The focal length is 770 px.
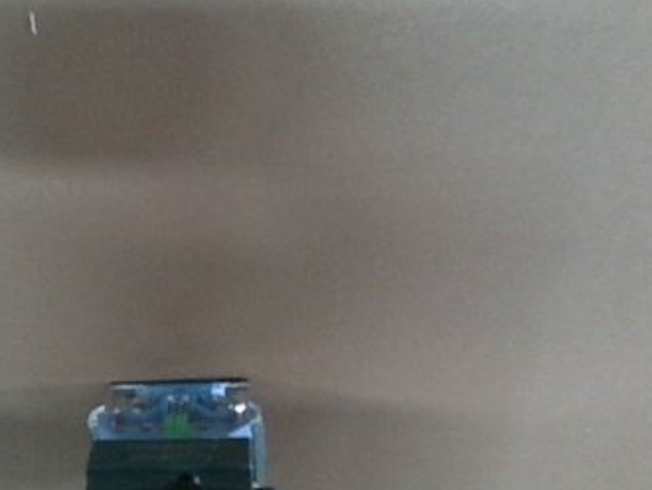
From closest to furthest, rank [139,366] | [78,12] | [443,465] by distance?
[78,12] → [139,366] → [443,465]

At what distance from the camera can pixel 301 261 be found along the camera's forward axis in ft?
0.56

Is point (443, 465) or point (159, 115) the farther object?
point (443, 465)

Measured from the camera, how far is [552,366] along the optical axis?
18.7cm

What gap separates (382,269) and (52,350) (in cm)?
7.7

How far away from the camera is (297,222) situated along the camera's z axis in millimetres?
166

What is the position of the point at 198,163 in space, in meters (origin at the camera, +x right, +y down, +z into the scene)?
(-0.027, -0.017, 0.159)

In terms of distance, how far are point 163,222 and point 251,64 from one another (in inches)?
1.49

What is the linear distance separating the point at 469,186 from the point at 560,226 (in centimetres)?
2.3

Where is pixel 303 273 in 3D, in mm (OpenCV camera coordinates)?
(-5, 6, 170)

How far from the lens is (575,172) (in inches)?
6.80

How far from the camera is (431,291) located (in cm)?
17.6

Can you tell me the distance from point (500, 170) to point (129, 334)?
8.9 centimetres

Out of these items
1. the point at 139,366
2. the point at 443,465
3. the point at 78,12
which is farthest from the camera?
the point at 443,465

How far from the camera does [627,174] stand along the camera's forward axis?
0.17m

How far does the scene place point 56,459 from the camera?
0.18 m

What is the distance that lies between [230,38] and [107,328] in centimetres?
6.9

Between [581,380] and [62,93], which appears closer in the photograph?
[62,93]

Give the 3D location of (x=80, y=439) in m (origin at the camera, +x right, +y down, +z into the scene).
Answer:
(-0.058, 0.046, 0.175)

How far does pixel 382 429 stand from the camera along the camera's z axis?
0.19 meters

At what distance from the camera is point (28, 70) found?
0.485 ft

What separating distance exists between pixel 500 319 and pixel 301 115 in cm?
6.7

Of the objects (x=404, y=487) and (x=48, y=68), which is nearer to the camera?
(x=48, y=68)
